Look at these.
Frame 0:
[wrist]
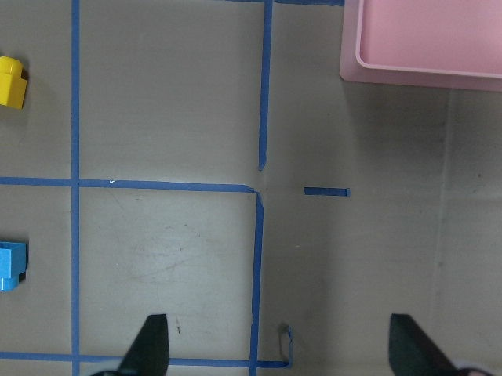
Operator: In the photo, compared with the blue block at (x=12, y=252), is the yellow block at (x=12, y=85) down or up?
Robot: up
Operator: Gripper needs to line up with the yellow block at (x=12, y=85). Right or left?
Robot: left
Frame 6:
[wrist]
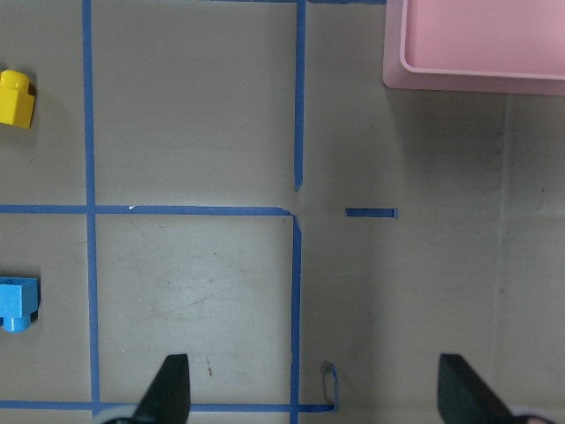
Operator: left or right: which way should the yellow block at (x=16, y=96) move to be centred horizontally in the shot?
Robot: right
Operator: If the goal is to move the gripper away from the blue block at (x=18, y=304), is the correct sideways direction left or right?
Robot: right
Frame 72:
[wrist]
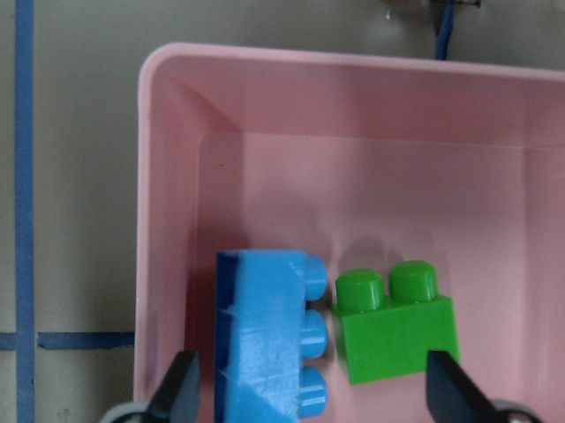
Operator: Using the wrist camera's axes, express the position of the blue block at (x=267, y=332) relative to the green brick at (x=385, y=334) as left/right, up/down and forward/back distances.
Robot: 2.5 inches left; 0.3 inches up; 0.9 inches back
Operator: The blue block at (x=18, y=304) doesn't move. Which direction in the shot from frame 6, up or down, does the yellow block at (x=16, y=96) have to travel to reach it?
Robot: down
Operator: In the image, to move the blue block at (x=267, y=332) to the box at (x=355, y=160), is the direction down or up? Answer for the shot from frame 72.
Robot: up
